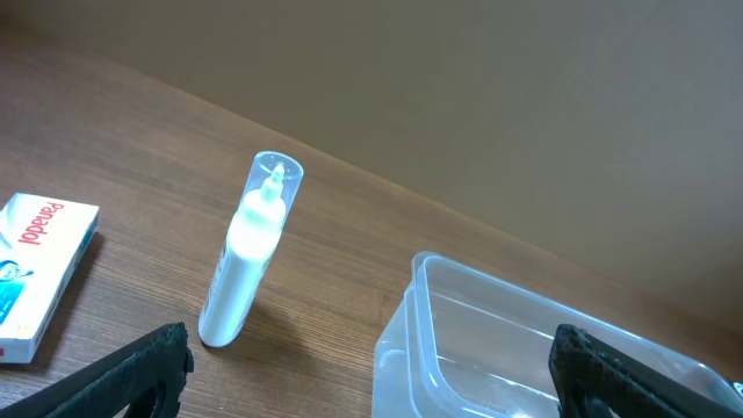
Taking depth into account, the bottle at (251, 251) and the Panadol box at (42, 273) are 12.7 centimeters apart.
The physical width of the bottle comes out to 2.7 centimeters.
